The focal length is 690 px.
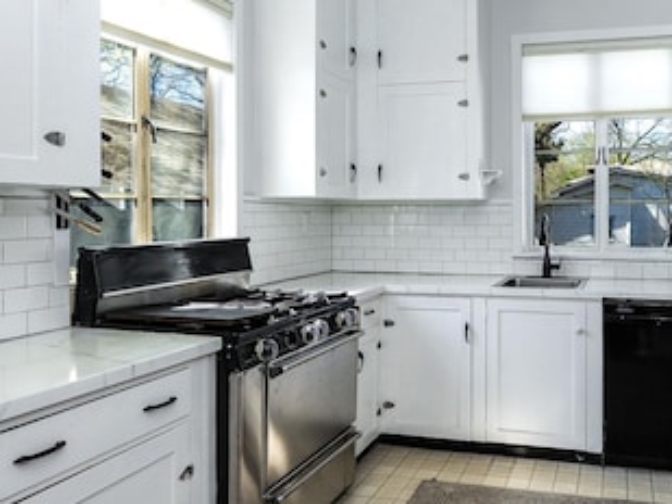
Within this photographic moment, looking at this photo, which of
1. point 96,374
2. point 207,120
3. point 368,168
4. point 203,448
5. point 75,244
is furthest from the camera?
point 368,168

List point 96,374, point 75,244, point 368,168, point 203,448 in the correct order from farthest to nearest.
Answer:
point 368,168 > point 75,244 > point 203,448 > point 96,374

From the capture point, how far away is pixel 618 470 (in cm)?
333

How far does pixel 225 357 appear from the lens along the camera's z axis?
2.26 meters

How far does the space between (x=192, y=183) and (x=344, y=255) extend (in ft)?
4.65

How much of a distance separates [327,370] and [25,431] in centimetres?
138

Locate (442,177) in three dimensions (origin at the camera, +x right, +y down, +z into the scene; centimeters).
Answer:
(62, -43, 391)

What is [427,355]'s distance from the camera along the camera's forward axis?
3.70 meters

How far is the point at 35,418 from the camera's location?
1645mm

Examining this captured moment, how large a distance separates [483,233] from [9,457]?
3.07 metres

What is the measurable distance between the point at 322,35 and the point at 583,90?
156cm

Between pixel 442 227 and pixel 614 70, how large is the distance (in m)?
1.38

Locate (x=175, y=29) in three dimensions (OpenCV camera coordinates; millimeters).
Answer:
(-673, -963, 3104)

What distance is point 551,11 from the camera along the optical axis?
3956mm

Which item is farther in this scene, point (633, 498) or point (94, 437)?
point (633, 498)

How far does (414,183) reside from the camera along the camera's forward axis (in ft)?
13.1

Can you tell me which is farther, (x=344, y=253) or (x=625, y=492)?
(x=344, y=253)

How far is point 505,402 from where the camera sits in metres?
3.55

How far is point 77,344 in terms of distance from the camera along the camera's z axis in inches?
86.4

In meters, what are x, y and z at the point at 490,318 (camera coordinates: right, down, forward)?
(0.81, 0.34, 3.55)

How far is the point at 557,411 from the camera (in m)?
3.45

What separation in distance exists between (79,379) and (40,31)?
91 centimetres

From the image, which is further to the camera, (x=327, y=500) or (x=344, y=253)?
(x=344, y=253)
